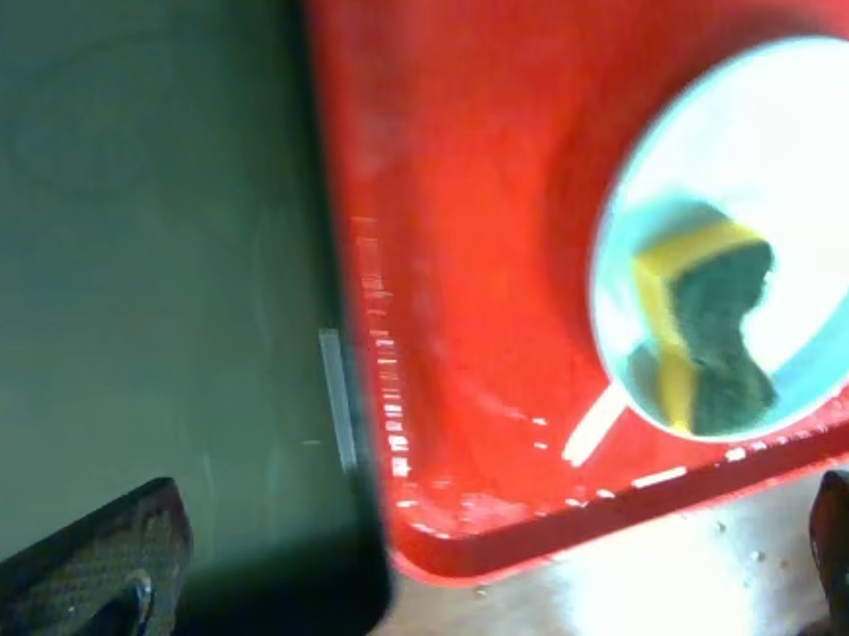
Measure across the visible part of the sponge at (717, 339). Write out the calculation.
Physical size: about 9.3 cm
Opposite edges: (696, 230), (735, 428)
Apparent size = sqrt((735 - 696)^2 + (428 - 230)^2) = 202 px
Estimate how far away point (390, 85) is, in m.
0.220
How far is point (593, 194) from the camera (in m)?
0.263
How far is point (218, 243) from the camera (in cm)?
21.8
